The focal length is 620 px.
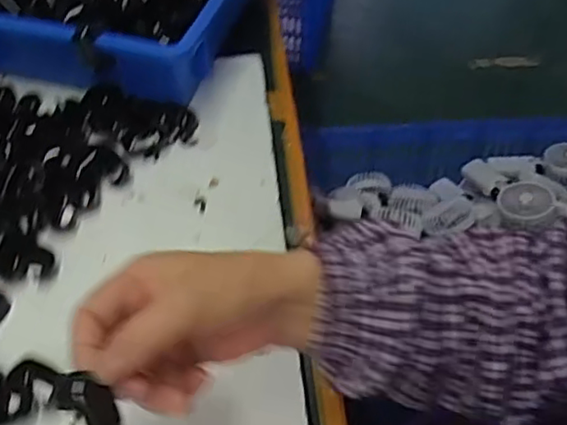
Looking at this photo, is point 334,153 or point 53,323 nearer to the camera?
point 53,323

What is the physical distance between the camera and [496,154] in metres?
1.214

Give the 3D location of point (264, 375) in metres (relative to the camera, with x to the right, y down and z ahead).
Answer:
(-0.014, 0.114, 0.438)

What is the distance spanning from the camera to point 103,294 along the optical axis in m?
0.333

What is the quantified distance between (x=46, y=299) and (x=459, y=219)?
77.9 centimetres

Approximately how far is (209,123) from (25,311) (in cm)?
24.3

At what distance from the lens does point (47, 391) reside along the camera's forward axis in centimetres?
43.0

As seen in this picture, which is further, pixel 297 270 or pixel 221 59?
pixel 221 59

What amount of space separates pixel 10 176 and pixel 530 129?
0.963m

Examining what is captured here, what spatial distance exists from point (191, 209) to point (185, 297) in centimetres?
22.3

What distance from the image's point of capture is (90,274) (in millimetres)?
493

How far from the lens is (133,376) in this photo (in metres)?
0.312

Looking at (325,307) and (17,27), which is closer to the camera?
(325,307)

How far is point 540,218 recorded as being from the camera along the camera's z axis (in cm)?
106.1

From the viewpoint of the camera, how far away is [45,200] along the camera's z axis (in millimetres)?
531

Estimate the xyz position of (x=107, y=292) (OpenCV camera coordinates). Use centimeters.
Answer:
(-9.5, 4.3, 33.3)

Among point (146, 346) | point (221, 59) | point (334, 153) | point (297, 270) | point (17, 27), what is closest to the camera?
point (146, 346)

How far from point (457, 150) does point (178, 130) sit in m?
0.760

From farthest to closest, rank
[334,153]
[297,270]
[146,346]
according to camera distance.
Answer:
[334,153], [297,270], [146,346]

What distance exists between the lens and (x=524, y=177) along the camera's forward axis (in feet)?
3.710

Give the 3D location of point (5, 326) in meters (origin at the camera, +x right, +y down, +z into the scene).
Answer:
(-0.210, 0.086, 0.462)

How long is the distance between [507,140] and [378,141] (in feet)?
0.812

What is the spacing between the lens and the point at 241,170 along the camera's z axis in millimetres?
568
